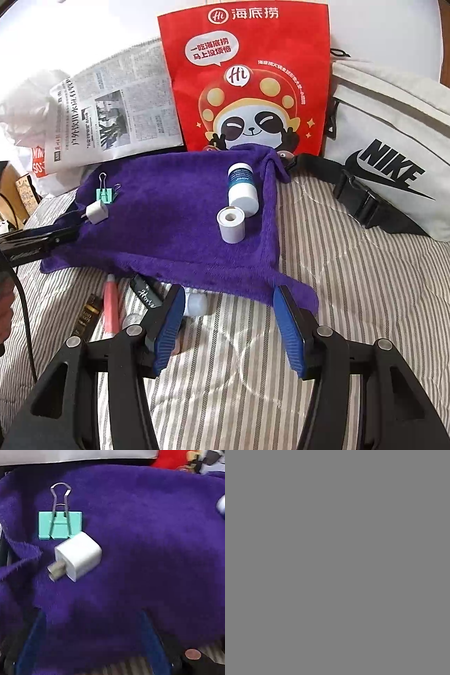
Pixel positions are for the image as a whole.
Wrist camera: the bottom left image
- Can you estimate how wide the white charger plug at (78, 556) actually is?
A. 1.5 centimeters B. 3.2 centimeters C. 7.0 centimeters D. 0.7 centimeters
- B.
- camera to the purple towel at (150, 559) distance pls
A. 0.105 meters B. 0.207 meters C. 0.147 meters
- B.
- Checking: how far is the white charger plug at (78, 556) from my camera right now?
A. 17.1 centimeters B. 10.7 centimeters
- A.
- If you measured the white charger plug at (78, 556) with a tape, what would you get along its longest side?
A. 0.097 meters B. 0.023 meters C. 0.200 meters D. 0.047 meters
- D.
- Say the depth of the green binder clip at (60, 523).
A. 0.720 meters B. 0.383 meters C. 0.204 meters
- C.
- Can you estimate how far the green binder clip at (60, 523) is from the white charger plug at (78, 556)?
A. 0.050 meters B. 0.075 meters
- A.
